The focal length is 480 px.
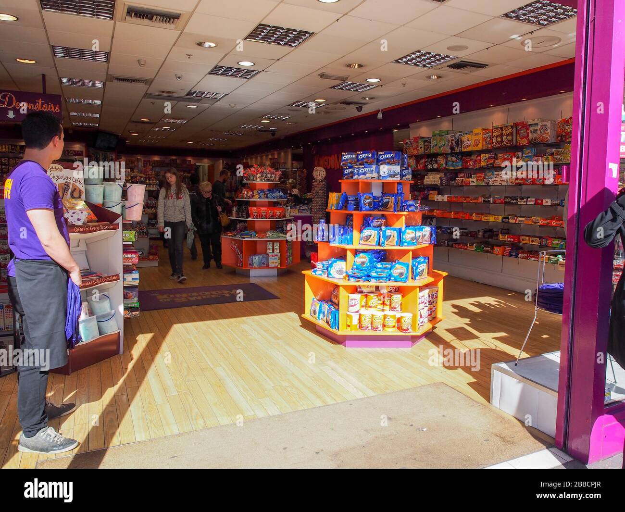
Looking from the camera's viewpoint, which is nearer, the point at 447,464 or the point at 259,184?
the point at 447,464

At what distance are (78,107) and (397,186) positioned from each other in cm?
907

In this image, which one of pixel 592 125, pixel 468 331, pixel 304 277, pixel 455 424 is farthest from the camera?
pixel 304 277

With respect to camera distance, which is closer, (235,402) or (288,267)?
(235,402)

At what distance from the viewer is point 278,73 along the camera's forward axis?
7500 mm

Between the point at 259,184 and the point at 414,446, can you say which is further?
the point at 259,184

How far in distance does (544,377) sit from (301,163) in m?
12.9

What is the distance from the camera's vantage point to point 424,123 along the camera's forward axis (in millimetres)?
9641

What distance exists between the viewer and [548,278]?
7.06 m

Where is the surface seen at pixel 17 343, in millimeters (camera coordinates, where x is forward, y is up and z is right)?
(3723, -674, -2275)

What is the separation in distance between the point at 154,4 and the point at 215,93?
4.52 meters

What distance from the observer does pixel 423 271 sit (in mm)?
4918

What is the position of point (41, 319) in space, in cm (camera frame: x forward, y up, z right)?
(268, -35, -150)

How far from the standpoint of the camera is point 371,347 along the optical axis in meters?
4.75

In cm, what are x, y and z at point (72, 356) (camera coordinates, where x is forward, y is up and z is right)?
(396, -82, -197)

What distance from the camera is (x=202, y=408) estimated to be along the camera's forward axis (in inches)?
133

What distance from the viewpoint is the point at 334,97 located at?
9383 mm

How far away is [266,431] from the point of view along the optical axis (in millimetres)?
3016

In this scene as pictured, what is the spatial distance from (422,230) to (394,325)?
3.24 feet

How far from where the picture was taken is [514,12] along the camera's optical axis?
4855 mm

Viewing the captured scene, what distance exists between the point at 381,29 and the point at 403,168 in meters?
1.73

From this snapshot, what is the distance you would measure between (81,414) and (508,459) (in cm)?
273

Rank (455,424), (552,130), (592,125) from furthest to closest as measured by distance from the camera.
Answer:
(552,130) > (455,424) > (592,125)
